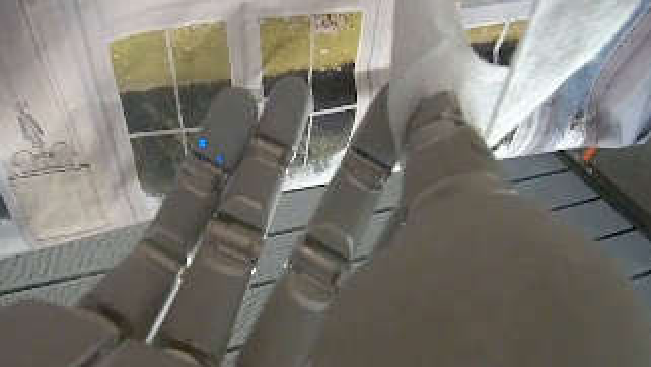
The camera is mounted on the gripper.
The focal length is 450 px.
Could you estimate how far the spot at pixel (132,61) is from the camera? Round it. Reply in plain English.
It's about 0.60 metres away.
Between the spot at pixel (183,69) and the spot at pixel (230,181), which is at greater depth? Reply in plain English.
The spot at pixel (183,69), it's more distant.
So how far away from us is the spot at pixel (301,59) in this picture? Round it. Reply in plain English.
Roughly 0.67 metres.
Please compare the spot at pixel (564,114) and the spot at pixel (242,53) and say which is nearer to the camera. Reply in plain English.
The nearer one is the spot at pixel (242,53).
